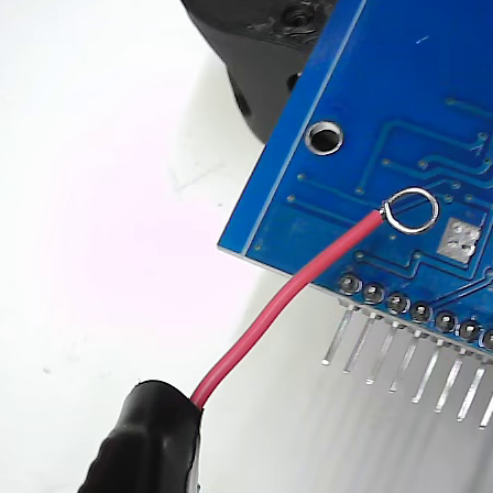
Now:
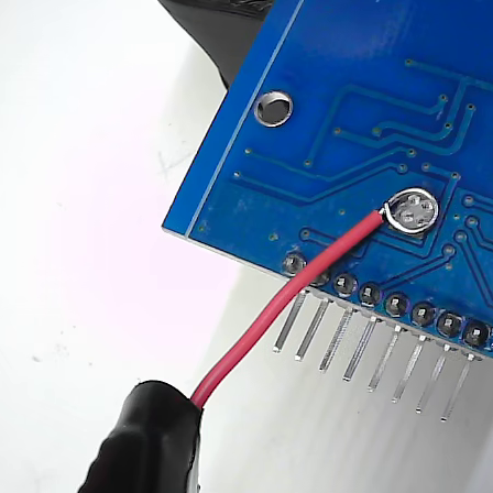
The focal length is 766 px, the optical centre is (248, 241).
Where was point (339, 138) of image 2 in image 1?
[388, 168]
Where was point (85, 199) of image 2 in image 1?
[91, 218]
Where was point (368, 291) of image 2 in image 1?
[421, 309]
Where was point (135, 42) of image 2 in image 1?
[142, 65]
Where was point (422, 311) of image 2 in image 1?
[470, 328]
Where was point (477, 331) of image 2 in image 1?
out of view
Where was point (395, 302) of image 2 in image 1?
[446, 319]
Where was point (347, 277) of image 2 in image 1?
[400, 297]
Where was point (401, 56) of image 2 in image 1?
[443, 95]
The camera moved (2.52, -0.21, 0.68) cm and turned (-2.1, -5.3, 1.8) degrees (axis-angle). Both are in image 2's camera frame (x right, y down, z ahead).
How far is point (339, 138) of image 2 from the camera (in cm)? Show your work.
Match in image 1: (388, 168)
Lens distortion: small
With the camera's turn undone = (388, 168) rotated by (2.1, 5.3, -1.8) degrees = (461, 132)
Shift in x = 461 - 339 = 122 px
Pixels from centre = 461 - 248 = 213 px
Depth = (focal length * move right - pixels from centre * move ahead) / shift = (766 * 2.52 - 213 * 0.68) / 122 = (1930.32 - 144.84) / 122 = 1785.48 / 122 = 14.6 cm
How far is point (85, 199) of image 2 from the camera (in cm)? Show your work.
Match in image 1: (91, 218)
Lens distortion: small
With the camera's turn undone = (91, 218) rotated by (2.1, 5.3, -1.8) degrees = (162, 194)
Shift in x = 162 - 85 = 77 px
Pixels from centre = 162 - 248 = -86 px
Depth = (focal length * move right - pixels from centre * move ahead) / shift = (766 * 2.52 - (-86) * 0.68) / 77 = (1930.32 - (-58.48)) / 77 = 1988.8 / 77 = 25.8 cm
